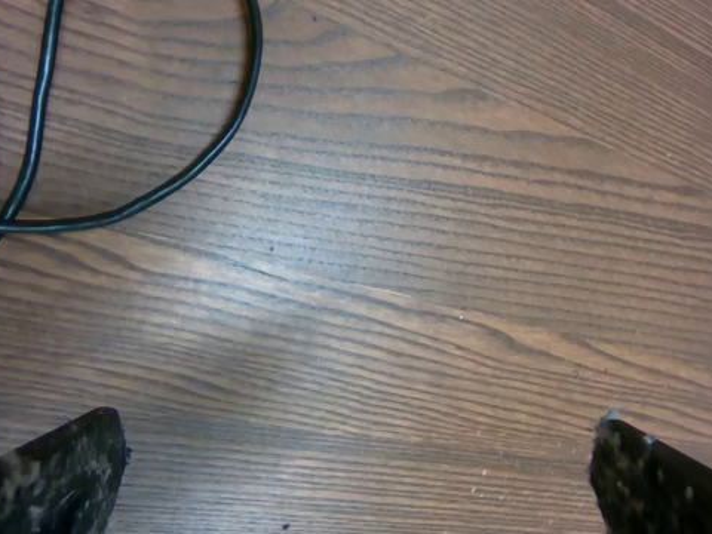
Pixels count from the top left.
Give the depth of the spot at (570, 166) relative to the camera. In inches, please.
11.2in

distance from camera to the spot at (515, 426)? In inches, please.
10.6in

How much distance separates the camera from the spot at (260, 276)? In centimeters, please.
21.8cm

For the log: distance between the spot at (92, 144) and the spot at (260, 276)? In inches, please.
3.4in

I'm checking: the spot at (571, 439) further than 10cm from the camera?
Yes

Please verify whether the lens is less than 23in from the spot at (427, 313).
Yes

